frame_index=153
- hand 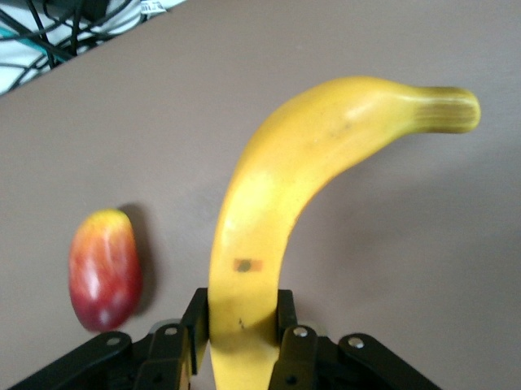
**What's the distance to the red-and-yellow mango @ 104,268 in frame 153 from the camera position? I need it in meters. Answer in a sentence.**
The distance between the lens and the red-and-yellow mango @ 104,268 in frame 153 is 0.284 m.

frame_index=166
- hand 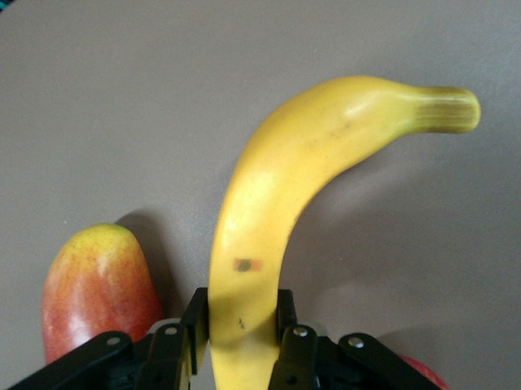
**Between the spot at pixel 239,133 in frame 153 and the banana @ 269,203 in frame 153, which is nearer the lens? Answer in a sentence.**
For the banana @ 269,203 in frame 153 versus the spot at pixel 239,133 in frame 153, closer to the camera is the banana @ 269,203 in frame 153.

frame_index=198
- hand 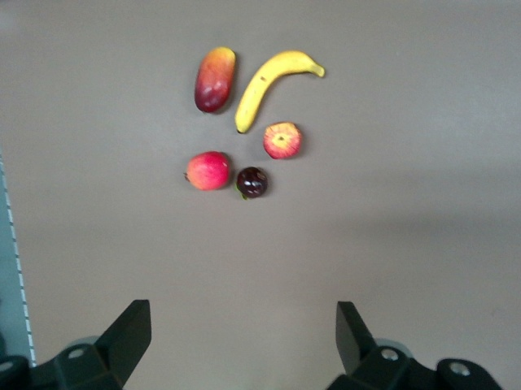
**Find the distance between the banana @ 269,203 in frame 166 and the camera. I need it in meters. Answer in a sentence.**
In camera coordinates, the banana @ 269,203 in frame 166 has a depth of 0.127 m.

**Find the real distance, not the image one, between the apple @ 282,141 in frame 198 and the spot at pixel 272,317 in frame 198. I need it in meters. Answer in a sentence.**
The estimated distance from the spot at pixel 272,317 in frame 198 to the apple @ 282,141 in frame 198 is 0.379 m.

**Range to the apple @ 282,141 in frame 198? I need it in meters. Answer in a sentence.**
The apple @ 282,141 in frame 198 appears at a camera distance of 0.554 m.

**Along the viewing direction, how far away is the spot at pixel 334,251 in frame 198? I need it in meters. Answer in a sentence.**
Seen from the camera, the spot at pixel 334,251 in frame 198 lies at a depth of 0.635 m.

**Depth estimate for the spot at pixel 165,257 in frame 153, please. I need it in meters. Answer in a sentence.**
Looking through the camera, the spot at pixel 165,257 in frame 153 is about 0.327 m away.

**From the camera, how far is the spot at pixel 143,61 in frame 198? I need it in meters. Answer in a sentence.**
The spot at pixel 143,61 in frame 198 is at a depth of 0.629 m.

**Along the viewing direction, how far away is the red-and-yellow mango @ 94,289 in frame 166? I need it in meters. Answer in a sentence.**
The red-and-yellow mango @ 94,289 in frame 166 has a depth from the camera of 0.164 m.

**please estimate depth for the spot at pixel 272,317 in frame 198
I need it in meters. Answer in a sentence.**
Along the camera's viewing axis, the spot at pixel 272,317 in frame 198 is 0.679 m out.

